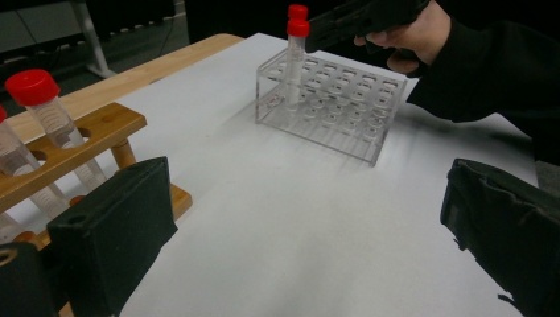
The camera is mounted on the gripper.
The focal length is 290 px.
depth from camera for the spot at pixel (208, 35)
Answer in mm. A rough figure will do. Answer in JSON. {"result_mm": 1463}
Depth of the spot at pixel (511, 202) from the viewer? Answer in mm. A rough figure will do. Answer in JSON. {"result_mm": 64}
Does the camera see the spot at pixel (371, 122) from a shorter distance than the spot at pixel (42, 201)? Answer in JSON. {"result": false}
